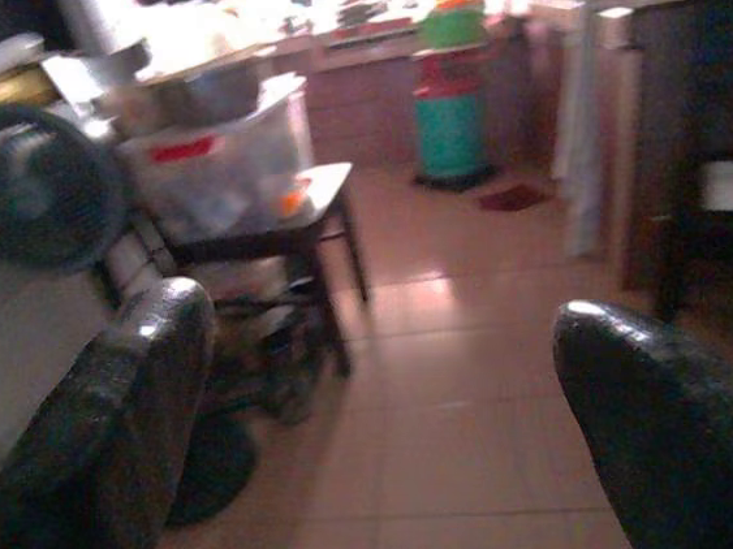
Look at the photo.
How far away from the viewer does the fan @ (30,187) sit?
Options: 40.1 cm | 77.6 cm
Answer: 77.6 cm
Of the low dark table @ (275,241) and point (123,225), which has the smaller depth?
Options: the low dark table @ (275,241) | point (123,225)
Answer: point (123,225)
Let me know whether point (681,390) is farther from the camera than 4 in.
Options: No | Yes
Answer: No
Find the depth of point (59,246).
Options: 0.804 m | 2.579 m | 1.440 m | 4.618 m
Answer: 0.804 m
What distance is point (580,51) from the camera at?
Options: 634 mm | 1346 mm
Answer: 1346 mm
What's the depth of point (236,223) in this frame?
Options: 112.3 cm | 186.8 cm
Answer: 112.3 cm
